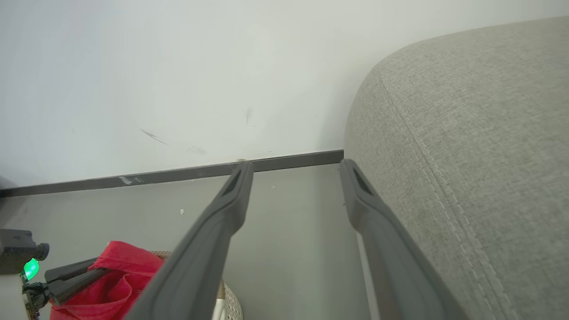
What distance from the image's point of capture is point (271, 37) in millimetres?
345

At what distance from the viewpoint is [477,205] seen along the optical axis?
11.0 centimetres

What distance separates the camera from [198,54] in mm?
369

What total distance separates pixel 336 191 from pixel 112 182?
0.68 metres

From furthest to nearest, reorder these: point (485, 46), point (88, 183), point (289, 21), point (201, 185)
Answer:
point (88, 183) → point (201, 185) → point (289, 21) → point (485, 46)

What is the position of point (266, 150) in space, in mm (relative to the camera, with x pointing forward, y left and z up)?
(539, 43, 22)

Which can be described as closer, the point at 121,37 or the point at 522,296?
the point at 522,296

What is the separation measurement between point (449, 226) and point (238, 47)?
0.37 meters

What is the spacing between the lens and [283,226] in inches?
18.75

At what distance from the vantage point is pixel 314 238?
0.45 m

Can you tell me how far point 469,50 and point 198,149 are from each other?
0.53m

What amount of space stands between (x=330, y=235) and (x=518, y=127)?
371 mm

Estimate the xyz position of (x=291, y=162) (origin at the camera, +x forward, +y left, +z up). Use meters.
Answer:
(0.563, -0.017, -0.009)

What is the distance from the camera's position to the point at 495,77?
0.481 ft

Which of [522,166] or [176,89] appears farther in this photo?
[176,89]

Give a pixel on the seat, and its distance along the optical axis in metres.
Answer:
(466, 155), 0.126 metres

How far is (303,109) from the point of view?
17.49 inches

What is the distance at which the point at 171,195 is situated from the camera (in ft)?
1.99
